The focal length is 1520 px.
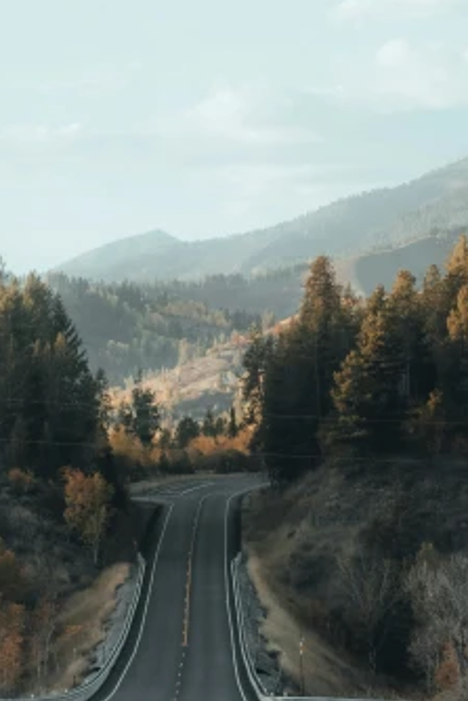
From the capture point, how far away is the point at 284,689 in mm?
80165

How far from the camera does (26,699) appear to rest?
63.5 meters

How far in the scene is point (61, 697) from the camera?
6991cm

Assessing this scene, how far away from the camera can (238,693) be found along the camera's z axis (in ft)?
254
